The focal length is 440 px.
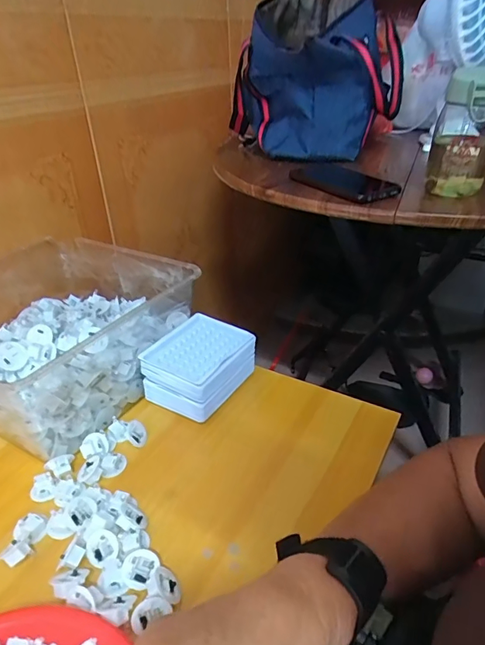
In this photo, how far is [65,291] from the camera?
753 mm

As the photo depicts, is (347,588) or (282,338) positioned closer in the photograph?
(347,588)

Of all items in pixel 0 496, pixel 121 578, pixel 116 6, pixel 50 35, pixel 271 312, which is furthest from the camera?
pixel 271 312

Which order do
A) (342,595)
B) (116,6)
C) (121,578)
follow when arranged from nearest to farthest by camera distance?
1. (342,595)
2. (121,578)
3. (116,6)

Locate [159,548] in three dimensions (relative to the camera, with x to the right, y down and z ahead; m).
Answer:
(-0.080, 0.218, 0.406)

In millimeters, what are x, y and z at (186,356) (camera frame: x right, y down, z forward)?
(-72, 45, 559)

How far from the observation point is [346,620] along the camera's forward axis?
0.760ft

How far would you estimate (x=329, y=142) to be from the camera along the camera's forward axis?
71.5 centimetres

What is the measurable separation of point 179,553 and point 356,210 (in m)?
0.45

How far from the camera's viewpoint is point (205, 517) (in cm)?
43.3

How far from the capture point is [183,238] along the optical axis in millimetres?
1001

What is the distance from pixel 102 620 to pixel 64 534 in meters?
0.11

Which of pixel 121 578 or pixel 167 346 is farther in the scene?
pixel 167 346

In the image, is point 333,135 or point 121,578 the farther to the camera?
point 333,135

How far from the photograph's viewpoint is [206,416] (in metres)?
0.54

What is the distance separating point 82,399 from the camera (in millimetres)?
506

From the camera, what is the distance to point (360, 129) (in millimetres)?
722

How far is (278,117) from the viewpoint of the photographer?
752mm

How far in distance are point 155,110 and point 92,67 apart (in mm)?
191

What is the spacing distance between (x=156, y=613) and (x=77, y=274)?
1.791 ft

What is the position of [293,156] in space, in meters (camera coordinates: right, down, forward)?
(0.087, -0.278, 0.754)

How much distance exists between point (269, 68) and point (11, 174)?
1.310 feet

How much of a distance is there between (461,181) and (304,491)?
45.1cm
